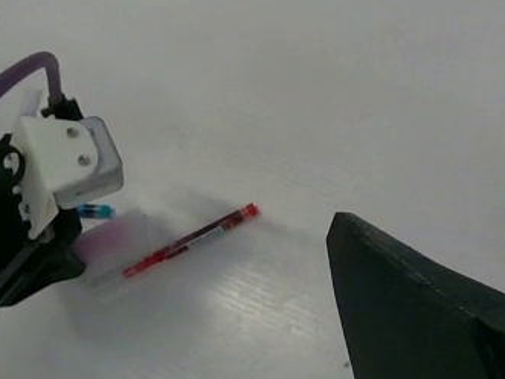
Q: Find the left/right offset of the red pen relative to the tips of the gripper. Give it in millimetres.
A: Right 41 mm
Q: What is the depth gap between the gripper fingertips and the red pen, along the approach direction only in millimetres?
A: 163 mm
